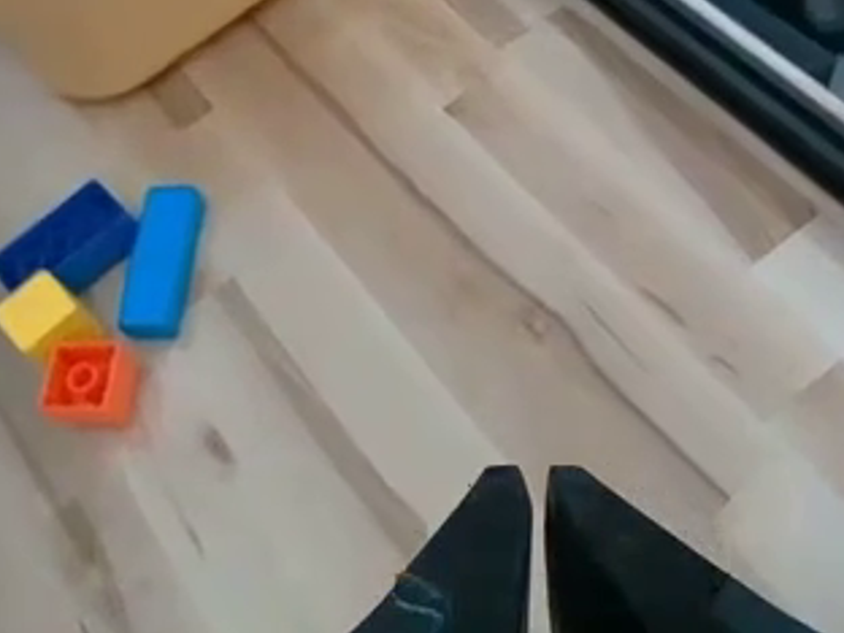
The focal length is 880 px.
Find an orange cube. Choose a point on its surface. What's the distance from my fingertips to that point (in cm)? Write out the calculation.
Where the fingertips would meet: at (553, 512), depth ≈ 10.9 cm
Orange cube: at (96, 366), depth ≈ 38.4 cm
Forward = object depth - fingertip depth = 38.4 - 10.9 = 27.5 cm
Right of the fingertips ≈ -17.3 cm
Down from the fingertips ≈ -1.7 cm
Total distance = √(forward² + right² + down²) = √(27.5² + (-17.3)² + (-1.7)²) = 32.5 cm
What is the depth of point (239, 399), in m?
0.39
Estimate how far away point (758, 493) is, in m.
0.34
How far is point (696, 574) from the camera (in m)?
0.08
